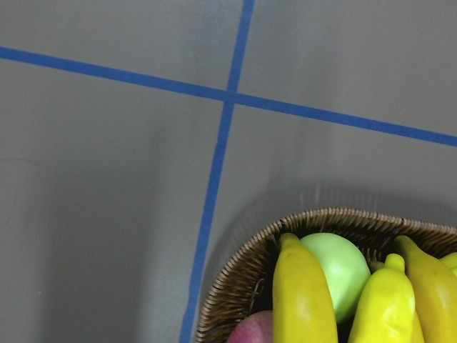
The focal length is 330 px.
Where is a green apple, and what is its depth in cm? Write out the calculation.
Position in the image: (335, 274)
Edges: (324, 233), (356, 303)
Size in the image = sqrt((356 - 324)**2 + (303 - 233)**2) = 77 px
Actual size ~ 5.2 cm
Depth = focal length * actual size / size in the image = 330 * 5.2 / 77 = 22.3 cm
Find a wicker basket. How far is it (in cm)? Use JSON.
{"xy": [239, 274], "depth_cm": 27.4}
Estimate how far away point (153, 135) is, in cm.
29.7
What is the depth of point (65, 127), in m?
0.29
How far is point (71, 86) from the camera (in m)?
0.29
